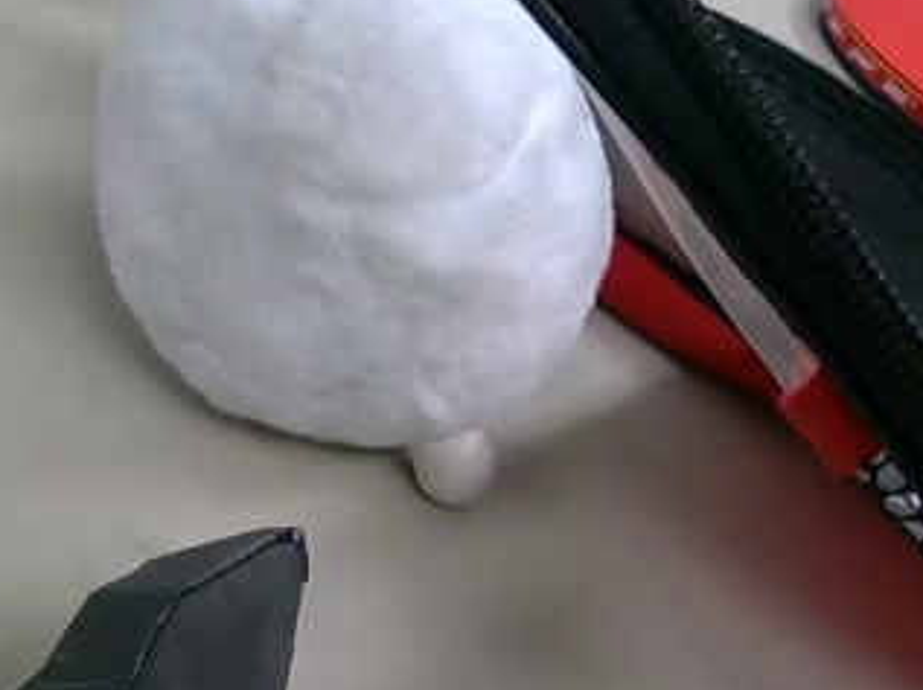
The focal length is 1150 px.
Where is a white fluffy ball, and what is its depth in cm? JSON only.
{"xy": [356, 181], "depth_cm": 12.7}
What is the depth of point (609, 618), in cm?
15.6
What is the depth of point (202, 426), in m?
0.153
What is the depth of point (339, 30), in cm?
12.7
